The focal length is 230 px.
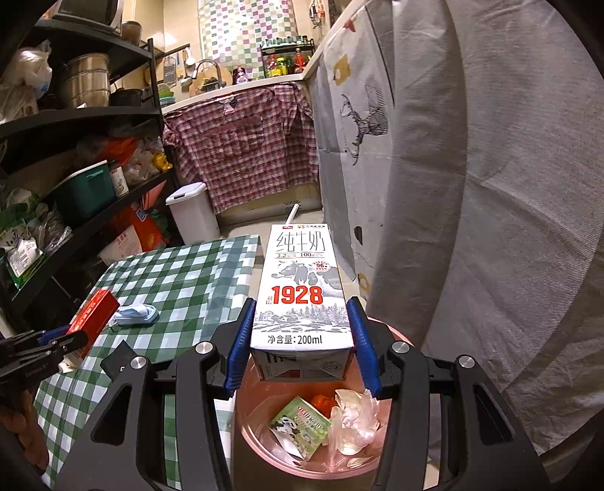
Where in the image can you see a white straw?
(291,214)

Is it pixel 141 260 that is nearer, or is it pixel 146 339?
pixel 146 339

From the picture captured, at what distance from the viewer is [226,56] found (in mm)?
1271

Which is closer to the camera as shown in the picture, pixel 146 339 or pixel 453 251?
pixel 453 251

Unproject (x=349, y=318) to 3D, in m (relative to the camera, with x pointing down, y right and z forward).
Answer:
(0.033, 0.022, 0.104)

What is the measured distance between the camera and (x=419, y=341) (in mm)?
368

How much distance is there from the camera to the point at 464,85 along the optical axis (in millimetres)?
160

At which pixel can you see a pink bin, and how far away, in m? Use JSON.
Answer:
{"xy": [264, 434], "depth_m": 0.267}

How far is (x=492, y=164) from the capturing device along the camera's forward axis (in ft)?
0.538

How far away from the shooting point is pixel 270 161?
3.888 feet

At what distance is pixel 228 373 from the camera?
0.066 meters

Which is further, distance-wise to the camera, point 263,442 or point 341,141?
point 341,141

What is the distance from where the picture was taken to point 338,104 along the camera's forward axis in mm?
531

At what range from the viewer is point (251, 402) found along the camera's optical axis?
0.899ft

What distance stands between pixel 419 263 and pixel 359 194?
0.294 meters

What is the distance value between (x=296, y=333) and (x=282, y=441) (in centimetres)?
32.3

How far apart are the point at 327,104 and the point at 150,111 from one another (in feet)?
2.961

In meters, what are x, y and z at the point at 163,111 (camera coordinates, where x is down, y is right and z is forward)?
(-0.761, -0.770, 0.957)

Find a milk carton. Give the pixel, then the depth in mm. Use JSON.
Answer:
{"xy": [302, 298], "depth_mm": 111}

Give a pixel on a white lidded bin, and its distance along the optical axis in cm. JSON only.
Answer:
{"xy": [192, 211], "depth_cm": 105.0}

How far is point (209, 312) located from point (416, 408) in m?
0.351
